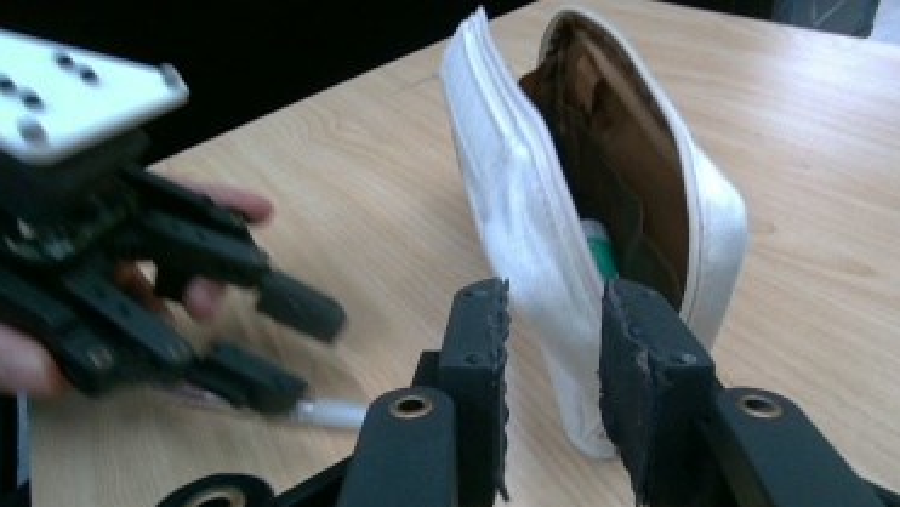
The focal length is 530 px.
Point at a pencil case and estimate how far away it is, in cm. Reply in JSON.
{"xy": [580, 156], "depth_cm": 26.2}
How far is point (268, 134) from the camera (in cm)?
45.4
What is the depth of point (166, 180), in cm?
21.9
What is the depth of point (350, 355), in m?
0.257
